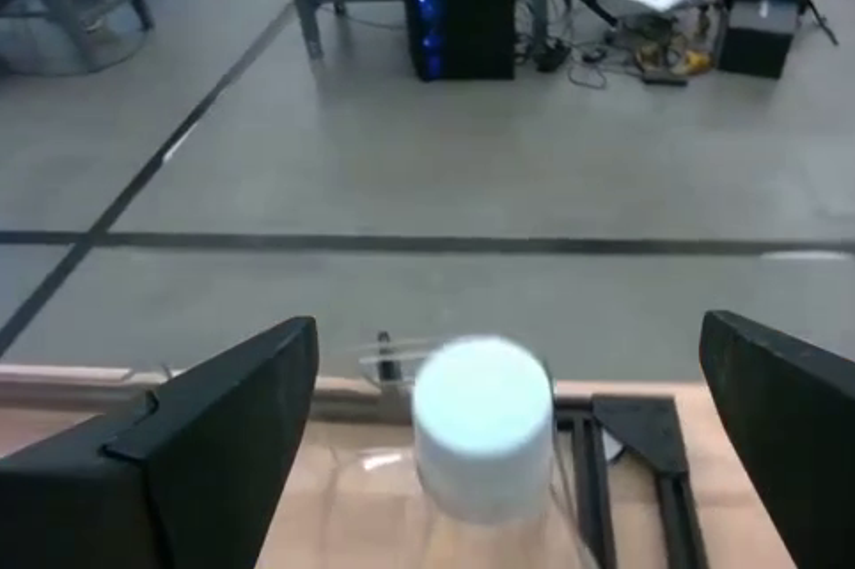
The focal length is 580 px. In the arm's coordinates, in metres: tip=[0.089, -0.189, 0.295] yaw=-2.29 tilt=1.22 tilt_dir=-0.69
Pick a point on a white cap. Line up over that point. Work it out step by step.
White cap: pixel (481, 387)
Where the gripper would land: (525, 395)
Error right in the image ≈ -0.008 m
Error up in the image ≈ 0.002 m
Image right, in the arm's axes = (cos(yaw), sin(yaw)) = (cos(-2.29), sin(-2.29)) = (-0.659, -0.752)
Image up, in the arm's axes = (-sin(yaw), cos(yaw)) = (0.752, -0.659)
Move = error right × image right + error up × image up = -0.008 × (-0.659, -0.752) + 0.002 × (0.752, -0.659) = (0.007, 0.005) m
Target = tip + move = (0.089, -0.189) + (0.007, 0.005) = (0.096, -0.184) m
Distance to move = √(0.007² + 0.005²) = 0.009 m
Lined up before the move (within 0.02 m)? 0.009 < 0.02, so yes
